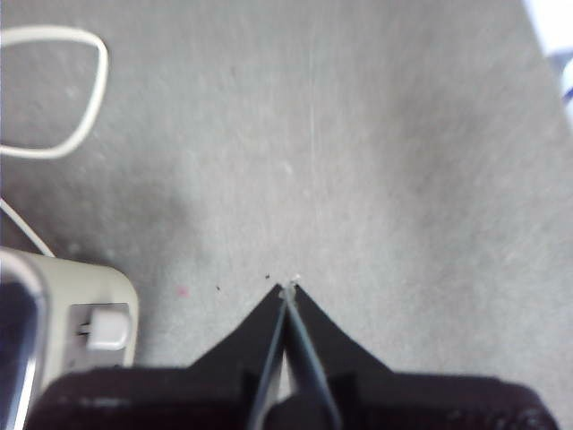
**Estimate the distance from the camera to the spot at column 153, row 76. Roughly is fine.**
46 centimeters.

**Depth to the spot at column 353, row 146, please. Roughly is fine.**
45 centimeters.

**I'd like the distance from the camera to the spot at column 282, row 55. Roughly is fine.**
47 centimeters.

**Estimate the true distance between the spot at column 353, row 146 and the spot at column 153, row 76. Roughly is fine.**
24 centimeters.

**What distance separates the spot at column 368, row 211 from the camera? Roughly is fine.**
44 centimeters.

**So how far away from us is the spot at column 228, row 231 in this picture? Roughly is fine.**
43 centimeters.

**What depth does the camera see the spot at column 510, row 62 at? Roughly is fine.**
47 centimeters.

